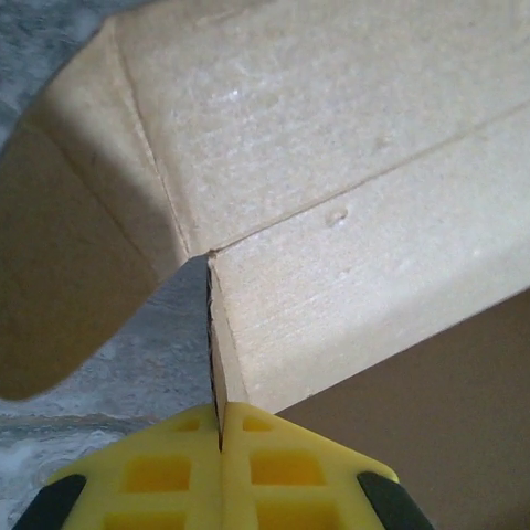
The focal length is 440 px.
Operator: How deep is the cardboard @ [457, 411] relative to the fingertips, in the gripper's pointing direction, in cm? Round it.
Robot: 7cm from the fingertips.
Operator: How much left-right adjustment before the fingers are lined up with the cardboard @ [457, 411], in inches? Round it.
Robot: Roughly 4in to the right for the cardboard @ [457, 411].
